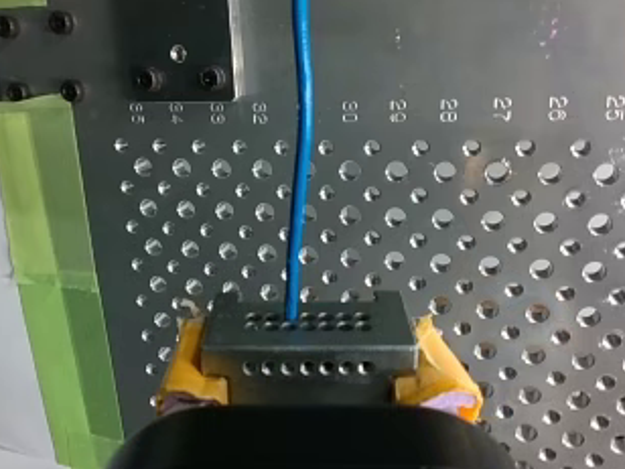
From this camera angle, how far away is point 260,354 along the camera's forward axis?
11.4cm

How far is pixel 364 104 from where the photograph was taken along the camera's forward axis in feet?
0.837

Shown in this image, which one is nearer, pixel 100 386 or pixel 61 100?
pixel 61 100

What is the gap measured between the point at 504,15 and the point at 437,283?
0.110 meters

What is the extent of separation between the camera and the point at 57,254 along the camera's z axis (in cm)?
31.8

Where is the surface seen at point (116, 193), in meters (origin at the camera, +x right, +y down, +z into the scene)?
(-0.096, -0.020, 0.298)

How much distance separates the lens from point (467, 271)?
265 millimetres

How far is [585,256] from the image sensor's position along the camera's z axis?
251 millimetres

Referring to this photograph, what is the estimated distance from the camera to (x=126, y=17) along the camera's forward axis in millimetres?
268

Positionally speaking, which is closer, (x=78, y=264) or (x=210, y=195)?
(x=210, y=195)

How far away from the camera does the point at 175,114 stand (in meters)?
0.277

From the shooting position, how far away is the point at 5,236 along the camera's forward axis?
1.062 ft

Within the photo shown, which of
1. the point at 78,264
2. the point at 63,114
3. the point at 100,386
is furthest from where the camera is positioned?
the point at 100,386

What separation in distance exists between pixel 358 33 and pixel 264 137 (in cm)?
5.8

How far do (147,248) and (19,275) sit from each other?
82 millimetres

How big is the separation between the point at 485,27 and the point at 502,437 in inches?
7.09

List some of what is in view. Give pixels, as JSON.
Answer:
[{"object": "blue cable", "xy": [301, 197]}]

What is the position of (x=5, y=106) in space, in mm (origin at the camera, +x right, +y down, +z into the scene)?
(-149, -62, 297)
